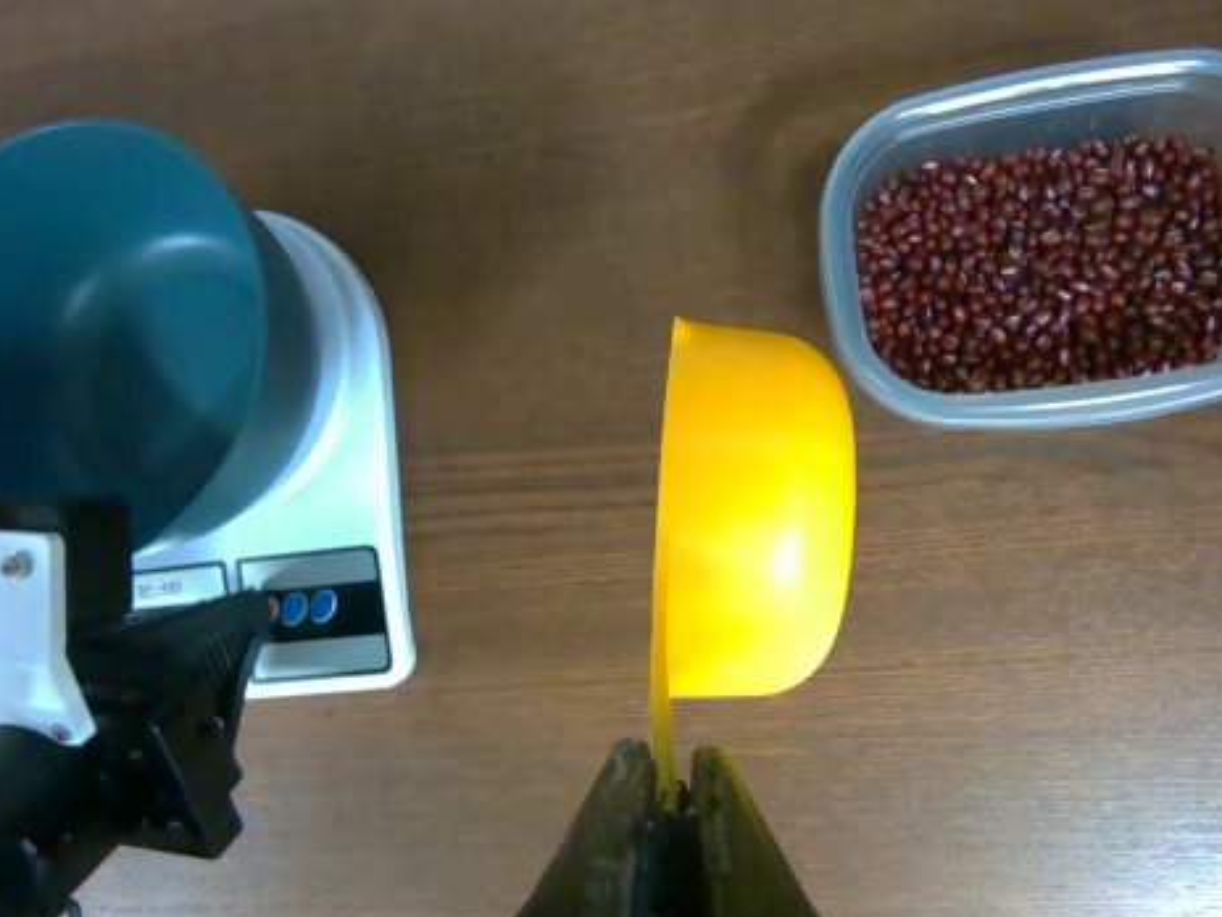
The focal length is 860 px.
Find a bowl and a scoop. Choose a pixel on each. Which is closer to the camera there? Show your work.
Bowl: at (1202, 93), depth ~ 28.9 cm
Scoop: at (757, 433), depth ~ 10.0 cm
Compare the depths: 10.0 < 28.9
Answer: scoop
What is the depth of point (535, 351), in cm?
39.1
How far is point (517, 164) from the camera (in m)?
0.403
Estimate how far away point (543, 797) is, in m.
0.370
